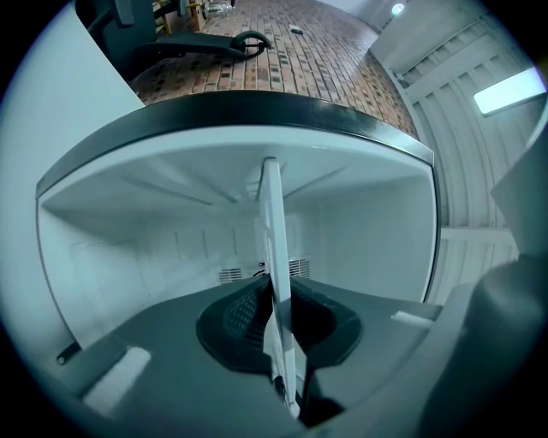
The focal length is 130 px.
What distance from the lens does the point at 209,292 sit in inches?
2.67

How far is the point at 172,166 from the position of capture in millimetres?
66

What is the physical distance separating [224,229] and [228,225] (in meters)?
0.01

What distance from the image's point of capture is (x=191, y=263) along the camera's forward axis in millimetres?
210

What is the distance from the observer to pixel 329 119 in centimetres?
5.2

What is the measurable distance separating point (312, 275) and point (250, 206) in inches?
7.92

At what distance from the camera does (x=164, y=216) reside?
7.82 inches

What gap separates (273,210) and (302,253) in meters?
0.21

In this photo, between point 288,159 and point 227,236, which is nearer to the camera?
point 288,159

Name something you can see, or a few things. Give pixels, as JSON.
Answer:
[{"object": "shelf", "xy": [272, 239]}]

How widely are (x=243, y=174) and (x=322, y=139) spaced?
61 mm

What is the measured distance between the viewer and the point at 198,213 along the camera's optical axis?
0.21m

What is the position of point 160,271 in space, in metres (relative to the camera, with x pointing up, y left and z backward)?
(-0.115, 0.233, -0.199)

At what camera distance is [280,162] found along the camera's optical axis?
8.2 cm

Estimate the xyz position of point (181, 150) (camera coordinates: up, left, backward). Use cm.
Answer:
(3.3, 4.7, -5.2)

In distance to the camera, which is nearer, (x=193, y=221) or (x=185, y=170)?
(x=185, y=170)

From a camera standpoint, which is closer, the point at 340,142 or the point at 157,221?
the point at 340,142

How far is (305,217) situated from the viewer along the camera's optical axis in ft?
0.85
